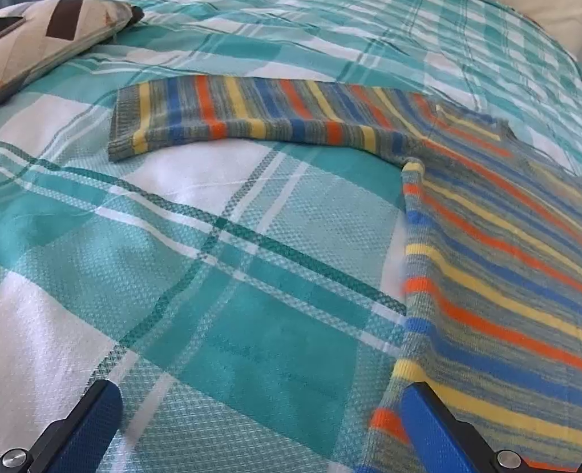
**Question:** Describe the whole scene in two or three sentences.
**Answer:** A striped knit garment in grey, blue, yellow and orange lies spread out on a teal and white checked cloth, with one sleeve stretched to the left. Part of a cream and brown cushion-like item shows in the top left corner. Two dark blue gripper fingers reach in from the bottom edge.

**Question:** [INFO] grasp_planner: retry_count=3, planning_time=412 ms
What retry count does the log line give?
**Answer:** 3

**Question:** Can you tell how far the spot at [138, 324] is from the camera?
**Answer:** Looks like 135 mm.

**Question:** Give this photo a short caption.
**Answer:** Gripper approaching a garment laid on fabric

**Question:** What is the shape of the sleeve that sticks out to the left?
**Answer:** Long and narrow, with a straight cuff end

